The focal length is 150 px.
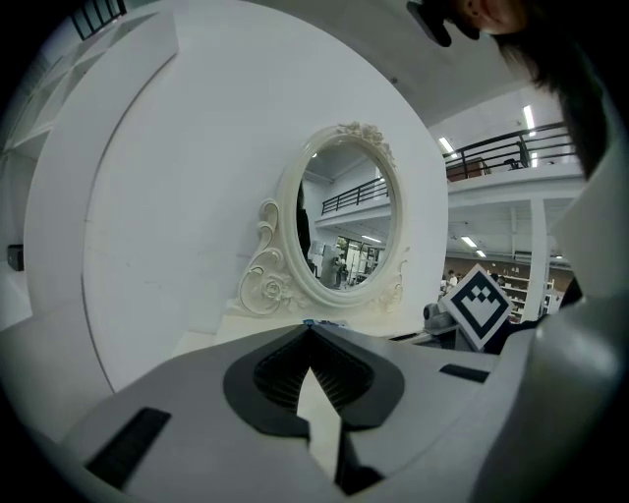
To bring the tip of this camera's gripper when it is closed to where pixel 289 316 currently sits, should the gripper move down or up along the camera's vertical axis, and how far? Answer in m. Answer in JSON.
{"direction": "down", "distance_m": 0.142}

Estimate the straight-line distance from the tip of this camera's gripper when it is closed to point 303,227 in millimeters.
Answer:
358

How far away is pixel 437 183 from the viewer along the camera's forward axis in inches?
31.84

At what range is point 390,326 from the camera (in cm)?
49.8

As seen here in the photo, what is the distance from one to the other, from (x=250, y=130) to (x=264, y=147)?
8.7 centimetres

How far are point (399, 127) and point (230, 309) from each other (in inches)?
45.70

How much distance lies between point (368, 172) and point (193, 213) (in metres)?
0.65

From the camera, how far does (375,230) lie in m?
0.59

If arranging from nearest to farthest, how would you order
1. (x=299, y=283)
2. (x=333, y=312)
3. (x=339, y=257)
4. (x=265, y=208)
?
(x=265, y=208)
(x=299, y=283)
(x=333, y=312)
(x=339, y=257)

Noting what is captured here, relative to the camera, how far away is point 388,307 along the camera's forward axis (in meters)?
0.58

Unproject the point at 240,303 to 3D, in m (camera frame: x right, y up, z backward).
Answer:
(-0.196, -0.139, -0.363)

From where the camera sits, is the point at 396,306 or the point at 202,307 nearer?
the point at 202,307

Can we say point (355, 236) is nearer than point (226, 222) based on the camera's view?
No

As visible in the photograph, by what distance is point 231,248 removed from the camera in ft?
1.31

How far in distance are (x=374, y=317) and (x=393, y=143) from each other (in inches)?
32.91

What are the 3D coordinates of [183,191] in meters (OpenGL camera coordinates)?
(-0.382, 0.179, -0.335)

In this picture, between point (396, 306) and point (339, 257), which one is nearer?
point (339, 257)

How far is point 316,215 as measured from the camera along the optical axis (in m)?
0.47

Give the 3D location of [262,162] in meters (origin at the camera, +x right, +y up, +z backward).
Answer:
(-0.157, 0.280, -0.409)

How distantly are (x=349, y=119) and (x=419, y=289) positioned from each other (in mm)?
917

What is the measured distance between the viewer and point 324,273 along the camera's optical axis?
0.48 m

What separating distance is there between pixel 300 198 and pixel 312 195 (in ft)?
0.18

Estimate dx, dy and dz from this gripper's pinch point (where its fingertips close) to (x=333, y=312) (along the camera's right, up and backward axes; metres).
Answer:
(0.061, -0.152, -0.361)

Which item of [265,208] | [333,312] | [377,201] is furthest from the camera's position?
[377,201]

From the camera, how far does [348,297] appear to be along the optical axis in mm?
486

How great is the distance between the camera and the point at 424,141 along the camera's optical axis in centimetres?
74.1

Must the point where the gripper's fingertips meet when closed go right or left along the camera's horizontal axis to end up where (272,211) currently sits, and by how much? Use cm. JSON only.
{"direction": "left", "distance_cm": 11.4}
